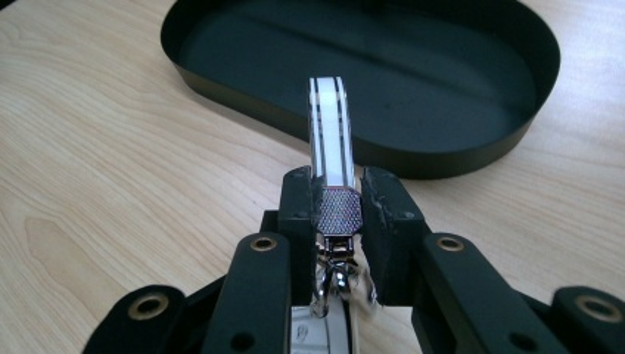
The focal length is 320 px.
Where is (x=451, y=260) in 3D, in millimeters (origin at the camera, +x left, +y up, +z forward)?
(-28, -17, 64)

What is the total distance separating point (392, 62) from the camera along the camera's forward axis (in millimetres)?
242

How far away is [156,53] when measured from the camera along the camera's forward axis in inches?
11.88

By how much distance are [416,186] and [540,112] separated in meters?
0.096

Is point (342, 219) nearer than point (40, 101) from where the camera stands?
Yes

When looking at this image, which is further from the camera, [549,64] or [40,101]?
[40,101]

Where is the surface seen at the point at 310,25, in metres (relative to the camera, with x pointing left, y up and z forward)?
(0.001, 0.133, 0.281)

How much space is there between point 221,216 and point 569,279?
0.189 meters

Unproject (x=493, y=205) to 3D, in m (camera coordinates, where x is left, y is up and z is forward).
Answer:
(-0.100, -0.016, 0.177)

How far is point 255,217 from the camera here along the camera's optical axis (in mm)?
197

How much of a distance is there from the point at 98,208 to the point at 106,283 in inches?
2.26

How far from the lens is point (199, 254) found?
19.1 cm

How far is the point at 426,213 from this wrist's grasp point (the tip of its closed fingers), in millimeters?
90

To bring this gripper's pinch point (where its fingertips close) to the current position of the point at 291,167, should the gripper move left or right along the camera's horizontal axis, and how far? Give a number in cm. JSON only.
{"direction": "left", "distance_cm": 2.3}

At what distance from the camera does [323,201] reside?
9.5cm

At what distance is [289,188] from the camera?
8.6 cm

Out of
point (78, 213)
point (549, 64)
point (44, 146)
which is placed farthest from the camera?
point (44, 146)

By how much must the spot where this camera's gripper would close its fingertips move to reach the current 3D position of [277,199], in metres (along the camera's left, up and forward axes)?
(0.030, -0.008, 0.089)

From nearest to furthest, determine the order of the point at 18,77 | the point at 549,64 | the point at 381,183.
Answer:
the point at 381,183 < the point at 549,64 < the point at 18,77

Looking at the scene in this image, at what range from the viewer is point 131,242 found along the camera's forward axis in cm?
20.2

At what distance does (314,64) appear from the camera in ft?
0.841

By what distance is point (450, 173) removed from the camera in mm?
185

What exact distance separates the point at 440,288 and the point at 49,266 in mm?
242

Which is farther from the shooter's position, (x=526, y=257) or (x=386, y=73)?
(x=386, y=73)

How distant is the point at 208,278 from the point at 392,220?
14.3 centimetres

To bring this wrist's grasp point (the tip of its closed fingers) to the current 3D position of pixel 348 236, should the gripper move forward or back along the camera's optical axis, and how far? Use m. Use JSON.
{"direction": "back", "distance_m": 0.020}
